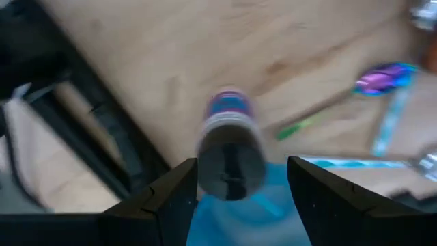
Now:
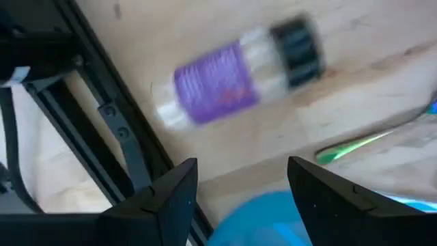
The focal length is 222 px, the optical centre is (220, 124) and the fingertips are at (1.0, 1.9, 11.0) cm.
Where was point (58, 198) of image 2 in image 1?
[57, 194]
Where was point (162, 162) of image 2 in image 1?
[147, 148]
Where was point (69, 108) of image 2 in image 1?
[62, 113]
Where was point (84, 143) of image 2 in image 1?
[79, 142]
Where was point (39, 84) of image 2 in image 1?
[32, 95]
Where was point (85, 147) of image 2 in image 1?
[80, 145]
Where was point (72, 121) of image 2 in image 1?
[66, 124]
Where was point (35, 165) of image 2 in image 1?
[34, 167]
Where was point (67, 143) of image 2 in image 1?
[62, 143]
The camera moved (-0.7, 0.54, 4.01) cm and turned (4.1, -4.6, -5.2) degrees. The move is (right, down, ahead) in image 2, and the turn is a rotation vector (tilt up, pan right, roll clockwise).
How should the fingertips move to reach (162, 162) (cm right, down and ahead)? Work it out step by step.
In image 1: (147, 148)
Lens distortion: small
With the camera's turn undone = (147, 148) rotated by (-4.1, 4.6, 5.2) degrees = (163, 158)
Disparity in y = 158 - 162 = -4 px, too small to triangulate
Depth ~ 20.3 cm
Right of the camera = (x - centre x) * depth / focal length = (162 - 220) * 20.3 / 222 = -5.3 cm
Down from the camera = (y - centre y) * depth / focal length = (162 - 124) * 20.3 / 222 = 3.5 cm
Offset = (right, down, depth) - fingertips = (-5.3, 3.5, 20.3) - (1.0, 1.9, 11.0) = (-6.3, 1.6, 9.3) cm
If I closed now, would that point be between the fingertips? no
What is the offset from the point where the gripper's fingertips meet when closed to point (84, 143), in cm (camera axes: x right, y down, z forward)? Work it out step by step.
In image 1: (79, 142)
Lens distortion: small
With the camera's turn undone = (79, 142) rotated by (-4.1, 4.6, 5.2) degrees = (100, 145)
Disparity in x = 100 - 84 = 16 px
Pixels from centre = 100 - 220 = -120 px
Depth = (focal length * move right - pixels from centre * move ahead) / disparity = (222 * (-0.7) - (-120) * 4.01) / 16 = (-155.4 - (-481.2)) / 16 = 325.8 / 16 = 20.4 cm
Right of the camera = (x - centre x) * depth / focal length = (84 - 220) * 20.4 / 222 = -12.5 cm
Down from the camera = (y - centre y) * depth / focal length = (143 - 124) * 20.4 / 222 = 1.7 cm
Offset = (right, down, depth) - fingertips = (-12.5, 1.7, 20.4) - (1.0, 1.9, 11.0) = (-13.5, -0.2, 9.4) cm
If I closed now, would that point be between the fingertips? no
